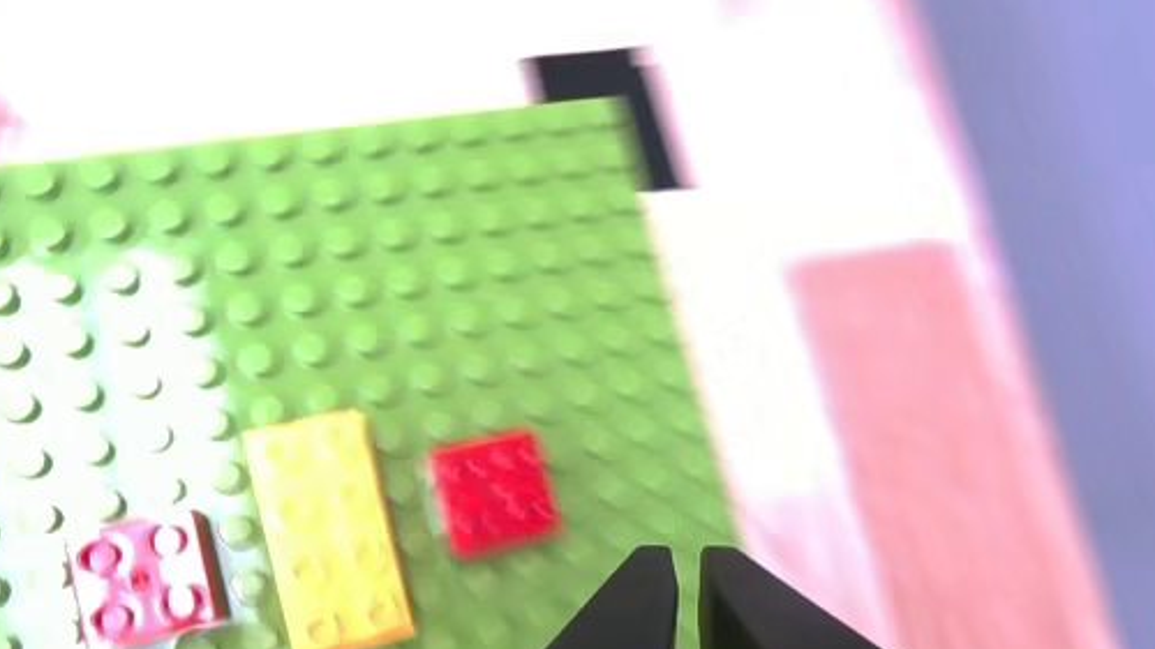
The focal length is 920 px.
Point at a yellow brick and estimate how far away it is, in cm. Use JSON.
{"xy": [313, 470], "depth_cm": 25.6}
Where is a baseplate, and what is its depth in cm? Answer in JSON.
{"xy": [82, 324], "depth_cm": 26.2}
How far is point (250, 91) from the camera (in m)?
0.289
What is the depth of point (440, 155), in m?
0.303
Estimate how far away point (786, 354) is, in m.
0.326
